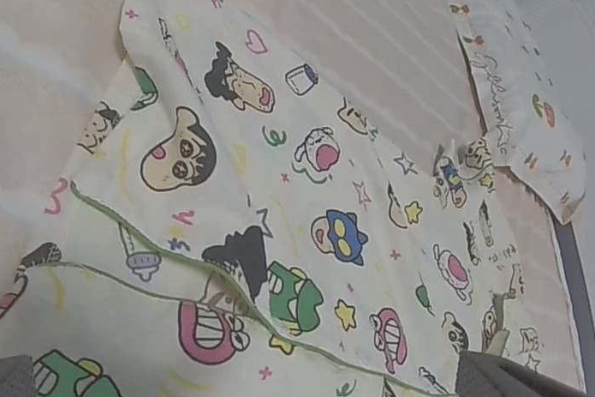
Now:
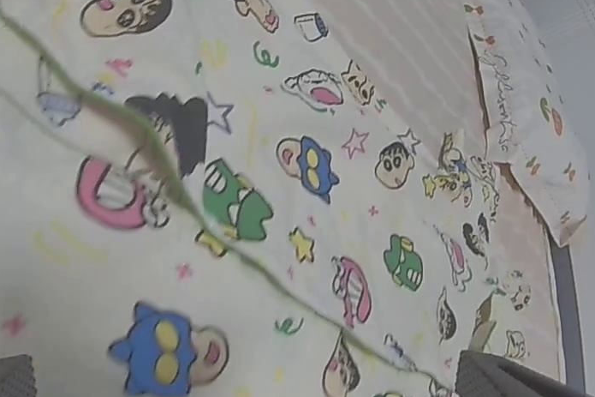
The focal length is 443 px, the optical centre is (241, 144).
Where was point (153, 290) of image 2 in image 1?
[245, 394]
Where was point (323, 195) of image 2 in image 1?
[355, 259]
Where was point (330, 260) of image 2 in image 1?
[368, 319]
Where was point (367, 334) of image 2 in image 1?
[405, 373]
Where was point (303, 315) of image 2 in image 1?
[355, 376]
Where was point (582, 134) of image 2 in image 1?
[573, 112]
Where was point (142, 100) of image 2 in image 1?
[215, 250]
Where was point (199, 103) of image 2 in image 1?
[255, 230]
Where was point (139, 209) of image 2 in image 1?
[228, 339]
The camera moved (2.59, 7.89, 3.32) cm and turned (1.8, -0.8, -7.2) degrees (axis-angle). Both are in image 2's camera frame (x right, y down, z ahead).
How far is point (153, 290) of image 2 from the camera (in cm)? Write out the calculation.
In image 1: (245, 394)
Lens distortion: too large to triangulate
Estimated depth ≈ 18.3 cm
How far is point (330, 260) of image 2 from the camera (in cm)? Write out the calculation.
In image 1: (368, 319)
Lens distortion: too large to triangulate
Estimated depth ≈ 26.8 cm
